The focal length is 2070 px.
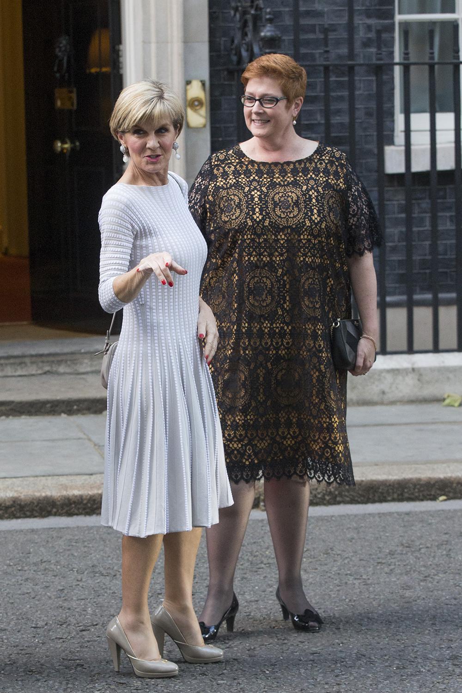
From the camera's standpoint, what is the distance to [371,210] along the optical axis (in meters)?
7.02

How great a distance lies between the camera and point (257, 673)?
6.16m

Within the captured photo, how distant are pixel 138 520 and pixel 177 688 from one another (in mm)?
499

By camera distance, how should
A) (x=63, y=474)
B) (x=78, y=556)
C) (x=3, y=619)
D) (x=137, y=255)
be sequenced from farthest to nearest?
(x=63, y=474) > (x=78, y=556) > (x=3, y=619) > (x=137, y=255)

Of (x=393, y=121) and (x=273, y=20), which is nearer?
(x=273, y=20)

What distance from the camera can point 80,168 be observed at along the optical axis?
1513 cm

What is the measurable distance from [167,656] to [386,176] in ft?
29.5

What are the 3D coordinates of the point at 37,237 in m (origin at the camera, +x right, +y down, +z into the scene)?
(-1.61, -0.91, 17.28)

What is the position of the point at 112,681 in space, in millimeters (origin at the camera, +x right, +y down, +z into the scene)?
(-346, 976, 6031)

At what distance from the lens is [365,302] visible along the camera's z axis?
6.99 metres

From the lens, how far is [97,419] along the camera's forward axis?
12602 mm

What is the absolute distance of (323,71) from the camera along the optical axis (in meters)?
13.2

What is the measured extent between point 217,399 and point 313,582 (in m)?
1.13

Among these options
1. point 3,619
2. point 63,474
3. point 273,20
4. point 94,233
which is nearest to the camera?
point 3,619

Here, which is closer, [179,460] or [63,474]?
[179,460]

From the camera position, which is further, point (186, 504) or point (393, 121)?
point (393, 121)

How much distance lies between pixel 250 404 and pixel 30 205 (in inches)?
444

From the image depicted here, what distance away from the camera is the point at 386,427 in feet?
39.4

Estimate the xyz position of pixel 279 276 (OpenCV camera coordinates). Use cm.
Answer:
(16, -23, 677)

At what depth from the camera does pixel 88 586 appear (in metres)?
7.73

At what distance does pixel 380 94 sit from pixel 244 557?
16.9ft

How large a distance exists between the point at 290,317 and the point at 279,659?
1152mm

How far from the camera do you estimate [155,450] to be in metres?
5.89
